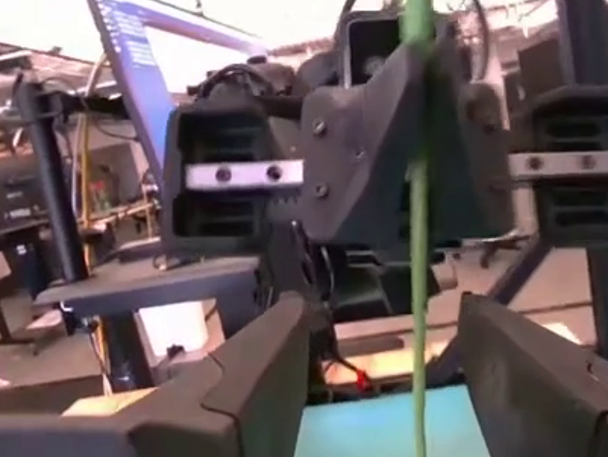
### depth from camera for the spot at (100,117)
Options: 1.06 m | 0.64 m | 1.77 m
1.06 m

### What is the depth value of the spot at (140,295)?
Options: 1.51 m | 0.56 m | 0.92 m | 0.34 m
0.92 m

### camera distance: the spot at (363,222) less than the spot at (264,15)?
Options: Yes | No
Yes

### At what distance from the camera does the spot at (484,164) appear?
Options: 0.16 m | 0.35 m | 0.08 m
0.16 m

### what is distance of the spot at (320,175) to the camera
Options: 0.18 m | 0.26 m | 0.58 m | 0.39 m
0.18 m

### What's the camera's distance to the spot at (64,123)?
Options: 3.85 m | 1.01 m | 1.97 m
1.01 m

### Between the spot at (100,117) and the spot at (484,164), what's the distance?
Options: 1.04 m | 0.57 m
1.04 m

